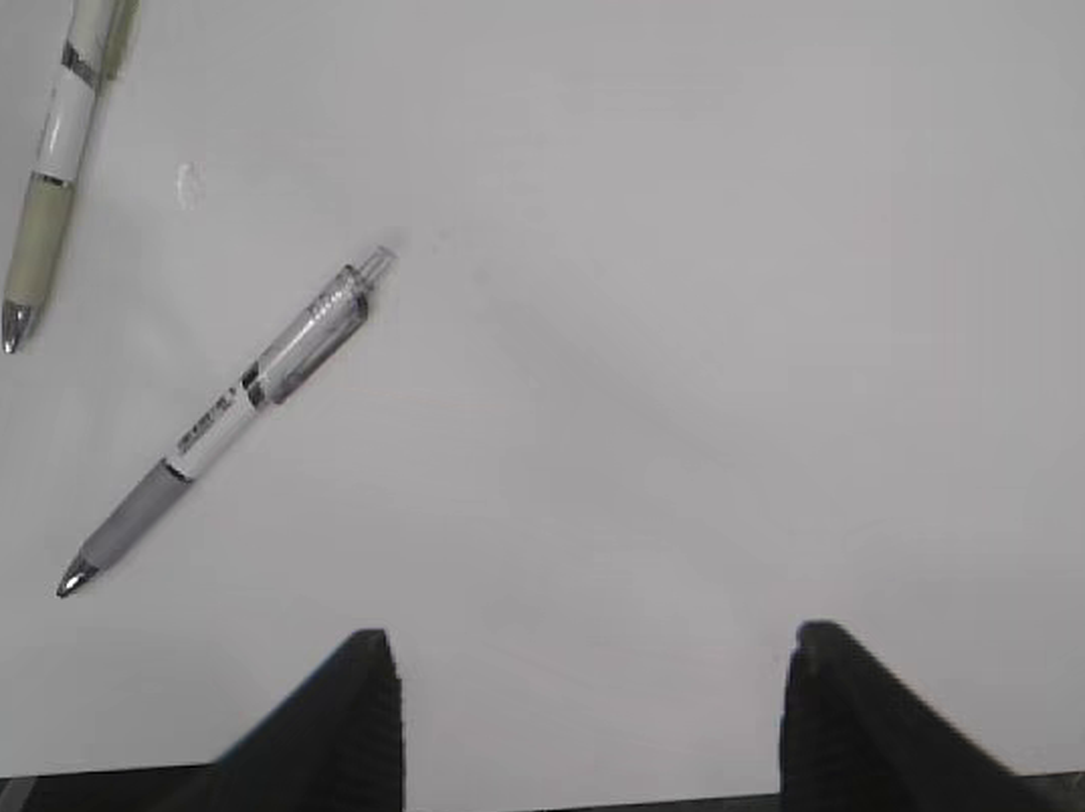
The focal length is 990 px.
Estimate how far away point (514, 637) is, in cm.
33.3
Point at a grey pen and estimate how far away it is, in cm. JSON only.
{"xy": [336, 314], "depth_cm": 31.2}
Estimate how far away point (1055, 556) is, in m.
0.340
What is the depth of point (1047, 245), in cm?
33.0
